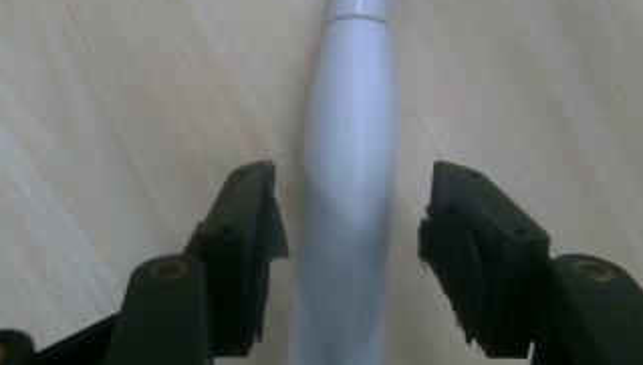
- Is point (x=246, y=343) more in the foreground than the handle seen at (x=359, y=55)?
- Yep
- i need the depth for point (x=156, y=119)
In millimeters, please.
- Approx. 124 millimeters
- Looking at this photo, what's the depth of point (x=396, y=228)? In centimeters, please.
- Approx. 13 centimeters
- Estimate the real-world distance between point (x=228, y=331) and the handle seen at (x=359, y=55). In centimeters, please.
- Approx. 7 centimeters
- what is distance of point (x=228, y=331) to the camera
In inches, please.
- Approx. 3 inches
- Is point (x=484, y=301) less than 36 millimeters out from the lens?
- Nope
